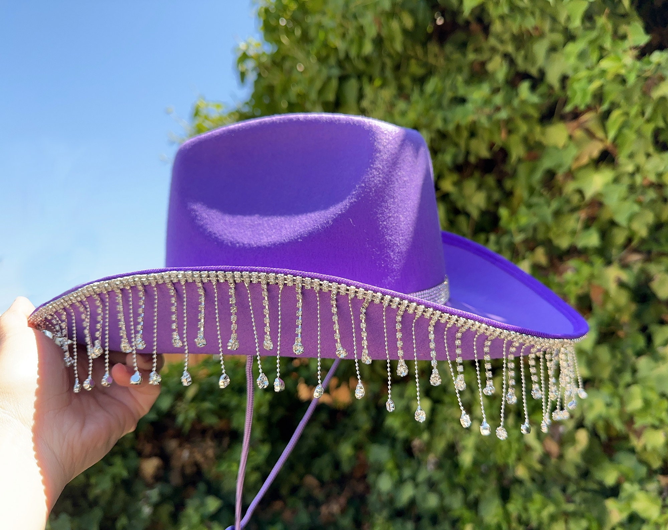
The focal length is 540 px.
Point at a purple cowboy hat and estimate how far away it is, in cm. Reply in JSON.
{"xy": [322, 270], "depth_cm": 34.6}
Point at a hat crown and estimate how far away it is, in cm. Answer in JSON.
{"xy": [308, 200], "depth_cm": 37.3}
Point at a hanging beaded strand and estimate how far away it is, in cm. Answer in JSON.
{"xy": [386, 354], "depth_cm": 34.2}
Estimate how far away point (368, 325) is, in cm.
33.2
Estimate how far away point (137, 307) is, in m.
0.340
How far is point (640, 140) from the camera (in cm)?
52.3
